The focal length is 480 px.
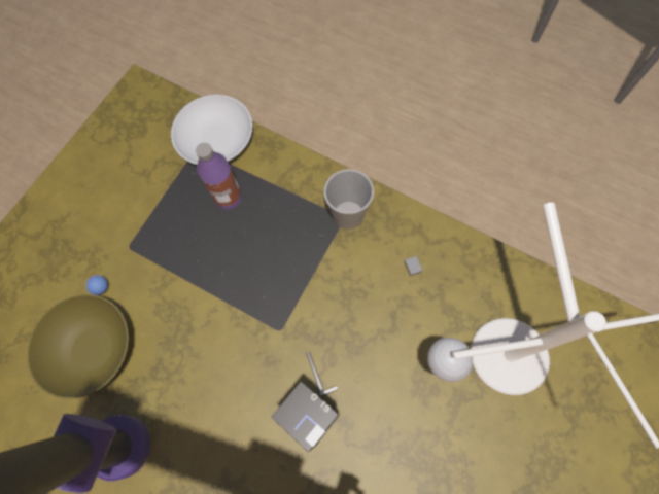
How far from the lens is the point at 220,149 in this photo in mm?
1056

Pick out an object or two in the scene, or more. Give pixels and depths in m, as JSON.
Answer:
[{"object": "bowl", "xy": [77, 347], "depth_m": 0.916}, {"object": "cup", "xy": [348, 198], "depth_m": 0.990}, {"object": "bottle", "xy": [217, 177], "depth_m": 0.886}, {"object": "hex key", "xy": [317, 377], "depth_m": 0.881}]

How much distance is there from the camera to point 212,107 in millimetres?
1075

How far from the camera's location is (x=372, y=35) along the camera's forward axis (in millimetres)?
1936

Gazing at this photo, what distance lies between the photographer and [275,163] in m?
1.04

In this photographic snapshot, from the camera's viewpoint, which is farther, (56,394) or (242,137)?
(242,137)

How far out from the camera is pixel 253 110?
183.5cm

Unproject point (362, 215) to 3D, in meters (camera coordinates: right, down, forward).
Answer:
(0.062, -0.061, 0.924)

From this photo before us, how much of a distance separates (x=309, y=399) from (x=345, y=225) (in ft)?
1.23

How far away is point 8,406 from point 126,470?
28.5cm

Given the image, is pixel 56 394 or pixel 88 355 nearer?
pixel 56 394

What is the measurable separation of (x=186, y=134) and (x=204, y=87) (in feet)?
3.02

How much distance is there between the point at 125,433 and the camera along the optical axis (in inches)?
32.34

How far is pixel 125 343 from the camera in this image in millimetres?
891

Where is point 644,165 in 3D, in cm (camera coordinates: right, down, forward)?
(106.8, -28.0, 170.0)

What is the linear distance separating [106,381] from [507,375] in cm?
71.8

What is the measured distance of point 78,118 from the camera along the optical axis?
185.3 cm

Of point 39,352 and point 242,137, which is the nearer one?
point 39,352
